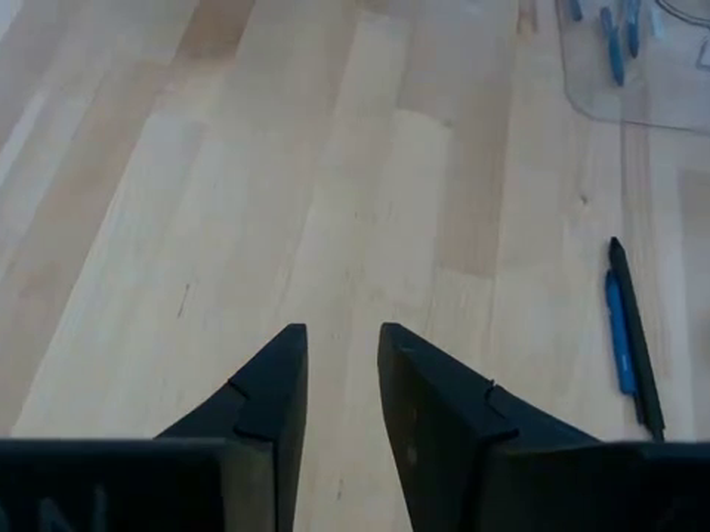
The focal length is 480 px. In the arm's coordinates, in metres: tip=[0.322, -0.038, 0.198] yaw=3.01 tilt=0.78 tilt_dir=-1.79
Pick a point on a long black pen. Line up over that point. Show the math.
Long black pen: at (647, 396)
Going straight down, the gripper lands at: (287, 439)
Offset right in the image: about 0.238 m
Offset up in the image: about 0.026 m
Image right, in the arm's axes = (cos(yaw), sin(yaw)) = (cos(3.01), sin(3.01)) = (-0.991, 0.131)
Image up, in the arm's axes = (-sin(yaw), cos(yaw)) = (-0.131, -0.991)
Move = offset right * image right + offset up * image up = 0.238 * (-0.991, 0.131) + 0.026 * (-0.131, -0.991) = (-0.239, 0.005) m
Target = tip + move = (0.322, -0.038) + (-0.239, 0.005) = (0.083, -0.033) m
Length of the move = sqrt((-0.239)^2 + 0.005^2) = 0.239 m
Lined up already (within 0.02 m)? 0.239 >= 0.02, so no
